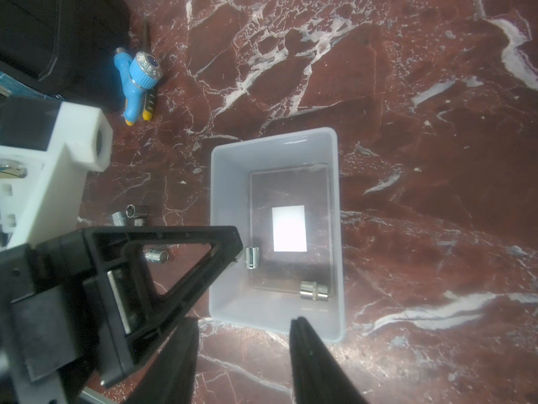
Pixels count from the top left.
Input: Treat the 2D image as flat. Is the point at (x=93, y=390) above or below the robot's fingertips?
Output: below
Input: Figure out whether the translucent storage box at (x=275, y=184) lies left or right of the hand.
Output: right
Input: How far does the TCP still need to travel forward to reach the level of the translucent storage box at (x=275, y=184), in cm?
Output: 17.6 centimeters
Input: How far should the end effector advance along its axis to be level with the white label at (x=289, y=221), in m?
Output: 0.149 meters
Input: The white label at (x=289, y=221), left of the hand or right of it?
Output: right
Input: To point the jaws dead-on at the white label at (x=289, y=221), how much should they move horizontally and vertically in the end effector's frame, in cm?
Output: 5.0 centimeters to the right / 4.3 centimeters down
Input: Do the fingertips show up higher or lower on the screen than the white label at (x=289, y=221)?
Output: lower
